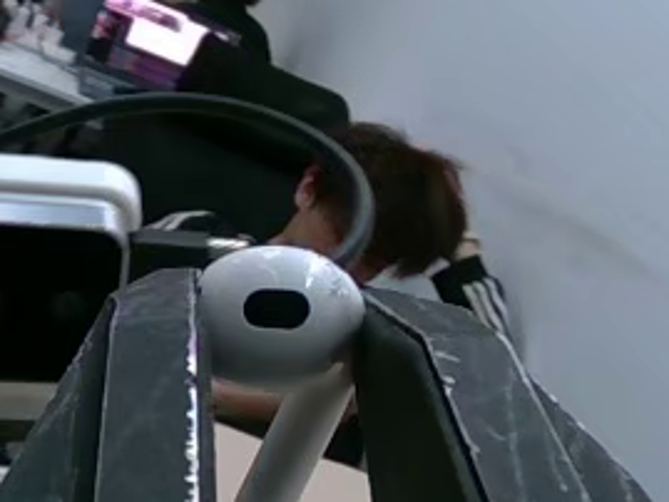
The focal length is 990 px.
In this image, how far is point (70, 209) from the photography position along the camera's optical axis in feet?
0.641

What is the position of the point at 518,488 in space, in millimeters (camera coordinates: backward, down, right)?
(-67, 16, 12)

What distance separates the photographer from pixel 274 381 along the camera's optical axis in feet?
0.309

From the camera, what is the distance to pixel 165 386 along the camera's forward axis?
0.073 metres

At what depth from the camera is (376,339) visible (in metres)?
0.095

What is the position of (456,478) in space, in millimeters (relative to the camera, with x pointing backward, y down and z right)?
(-68, 15, 8)

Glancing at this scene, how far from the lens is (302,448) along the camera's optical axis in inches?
4.66

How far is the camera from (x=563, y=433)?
0.072 metres

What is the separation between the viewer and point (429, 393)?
0.077 meters

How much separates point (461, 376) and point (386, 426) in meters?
0.014

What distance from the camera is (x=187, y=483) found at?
0.209ft

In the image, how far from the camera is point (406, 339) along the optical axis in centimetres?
8.7

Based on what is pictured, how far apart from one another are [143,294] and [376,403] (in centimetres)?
2.5

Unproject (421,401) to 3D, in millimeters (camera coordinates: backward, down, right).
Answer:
(-78, 12, 7)
